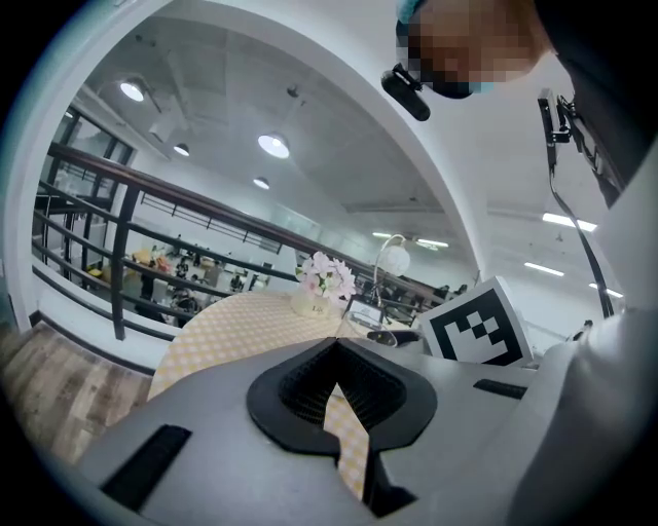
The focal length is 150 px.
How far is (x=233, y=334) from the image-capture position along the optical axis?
9.30 inches

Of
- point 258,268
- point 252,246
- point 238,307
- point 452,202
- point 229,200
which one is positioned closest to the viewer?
point 238,307

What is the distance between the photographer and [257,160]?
356.2 cm

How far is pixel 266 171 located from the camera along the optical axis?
12.780 feet

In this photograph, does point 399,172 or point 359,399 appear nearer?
point 359,399

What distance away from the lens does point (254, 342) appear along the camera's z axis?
24.4 centimetres

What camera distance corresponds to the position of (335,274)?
0.419 meters

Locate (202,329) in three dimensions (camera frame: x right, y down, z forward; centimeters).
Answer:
(-21.8, 11.3, 20.4)

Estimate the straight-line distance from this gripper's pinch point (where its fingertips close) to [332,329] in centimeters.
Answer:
35.2

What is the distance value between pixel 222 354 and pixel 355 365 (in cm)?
21.6

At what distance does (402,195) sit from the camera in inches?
137.60

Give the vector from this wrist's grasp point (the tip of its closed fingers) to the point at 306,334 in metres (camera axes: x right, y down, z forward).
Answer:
(-0.069, 0.121, 0.241)

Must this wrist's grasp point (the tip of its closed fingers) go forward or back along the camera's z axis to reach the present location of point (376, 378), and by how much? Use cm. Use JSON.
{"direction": "back", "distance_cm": 4.4}

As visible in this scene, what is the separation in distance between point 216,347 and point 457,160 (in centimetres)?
264.4

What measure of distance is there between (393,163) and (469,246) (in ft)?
7.048

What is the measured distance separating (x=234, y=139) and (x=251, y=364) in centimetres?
477.8

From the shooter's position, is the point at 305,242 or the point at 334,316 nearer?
the point at 334,316

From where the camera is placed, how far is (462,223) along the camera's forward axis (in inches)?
73.61

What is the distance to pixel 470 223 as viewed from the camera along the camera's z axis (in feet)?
6.773

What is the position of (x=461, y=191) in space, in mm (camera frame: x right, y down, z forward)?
(1748, -958, 1659)

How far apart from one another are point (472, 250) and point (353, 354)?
3662 mm

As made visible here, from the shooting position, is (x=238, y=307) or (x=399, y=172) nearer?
(x=238, y=307)

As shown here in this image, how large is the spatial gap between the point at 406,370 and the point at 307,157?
4.271 m

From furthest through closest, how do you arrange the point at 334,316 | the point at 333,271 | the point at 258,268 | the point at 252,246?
the point at 252,246 > the point at 258,268 > the point at 334,316 > the point at 333,271

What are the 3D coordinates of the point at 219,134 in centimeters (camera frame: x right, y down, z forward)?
(-272.0, -308.5, 261.7)

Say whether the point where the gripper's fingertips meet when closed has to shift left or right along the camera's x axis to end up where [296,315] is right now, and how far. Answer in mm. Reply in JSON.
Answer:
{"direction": "left", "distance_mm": 110}

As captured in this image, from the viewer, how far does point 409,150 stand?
1178 millimetres
